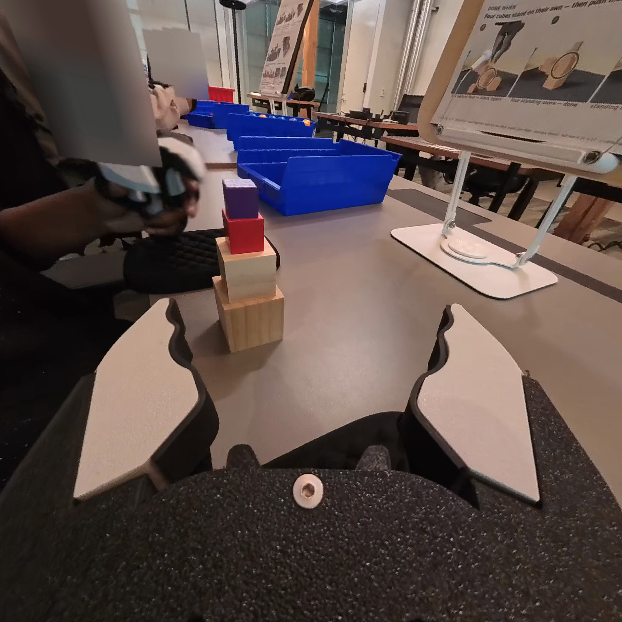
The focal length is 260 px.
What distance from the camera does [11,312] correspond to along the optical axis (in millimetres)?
219

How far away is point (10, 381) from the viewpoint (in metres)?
0.18

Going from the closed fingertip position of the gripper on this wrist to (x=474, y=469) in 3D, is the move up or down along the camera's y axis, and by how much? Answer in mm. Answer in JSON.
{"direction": "down", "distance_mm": 44}

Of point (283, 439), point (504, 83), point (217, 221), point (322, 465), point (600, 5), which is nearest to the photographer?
point (322, 465)

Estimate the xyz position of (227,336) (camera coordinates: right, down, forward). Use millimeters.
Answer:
(-70, 21, 219)

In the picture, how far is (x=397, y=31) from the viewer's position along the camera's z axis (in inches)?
186.00

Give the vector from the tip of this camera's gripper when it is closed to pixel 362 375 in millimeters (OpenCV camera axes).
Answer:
(45, 66, 84)

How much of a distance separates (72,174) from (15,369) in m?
1.06

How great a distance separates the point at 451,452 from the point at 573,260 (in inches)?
23.67

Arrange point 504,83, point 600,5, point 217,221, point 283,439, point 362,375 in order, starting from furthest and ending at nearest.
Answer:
1. point 217,221
2. point 504,83
3. point 600,5
4. point 362,375
5. point 283,439

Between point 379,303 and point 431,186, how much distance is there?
2.99 m

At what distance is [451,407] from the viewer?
0.07 m

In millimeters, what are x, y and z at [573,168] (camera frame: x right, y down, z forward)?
(274, -149, 273)

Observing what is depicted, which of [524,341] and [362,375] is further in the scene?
[524,341]

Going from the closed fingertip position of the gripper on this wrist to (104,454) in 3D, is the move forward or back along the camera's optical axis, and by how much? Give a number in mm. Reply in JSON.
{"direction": "back", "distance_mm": 85}

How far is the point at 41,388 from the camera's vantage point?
18.7 cm

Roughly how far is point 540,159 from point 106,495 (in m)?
0.44

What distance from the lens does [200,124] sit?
134.9 centimetres

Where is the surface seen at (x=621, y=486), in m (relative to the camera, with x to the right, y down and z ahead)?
(0.209, 0.118, 0.175)

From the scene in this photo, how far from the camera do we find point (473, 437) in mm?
63

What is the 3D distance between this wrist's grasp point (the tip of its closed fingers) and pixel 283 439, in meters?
0.11

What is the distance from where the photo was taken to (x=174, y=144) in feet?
0.78

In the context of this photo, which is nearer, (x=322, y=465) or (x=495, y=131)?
(x=322, y=465)

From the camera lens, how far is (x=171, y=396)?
0.235 ft

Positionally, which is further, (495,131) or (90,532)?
(495,131)

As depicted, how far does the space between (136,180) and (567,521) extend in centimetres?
26.8

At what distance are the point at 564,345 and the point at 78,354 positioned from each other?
0.47 metres
